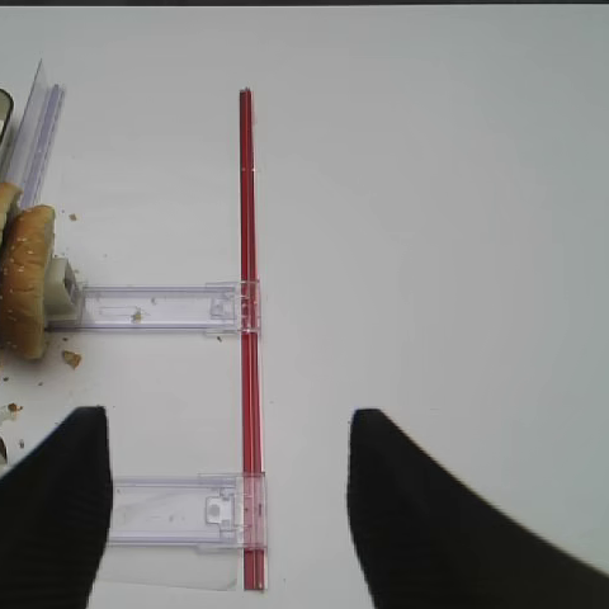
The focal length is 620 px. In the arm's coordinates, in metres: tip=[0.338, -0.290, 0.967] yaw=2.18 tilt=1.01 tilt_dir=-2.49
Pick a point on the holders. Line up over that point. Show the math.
Holders: pixel (157, 306)
Where the gripper would land: (246, 599)
Offset right in the picture ≈ -0.043 m
Offset up in the picture ≈ 0.131 m
Picture right, in the arm's axes = (cos(yaw), sin(yaw)) = (cos(2.18), sin(2.18)) = (-0.572, 0.820)
Picture up, in the arm's axes = (-sin(yaw), cos(yaw)) = (-0.820, -0.572)
Move = offset right · picture right + offset up · picture up = -0.043 · (-0.572, 0.820) + 0.131 · (-0.820, -0.572) = (-0.083, -0.110) m
Goal = tip + move = (0.338, -0.290) + (-0.083, -0.110) = (0.255, -0.400) m
Length of the move = √((-0.083)² + (-0.110)²) = 0.138 m
Lined up before the move (within 0.02 m)? 0.138 ≥ 0.02, so no
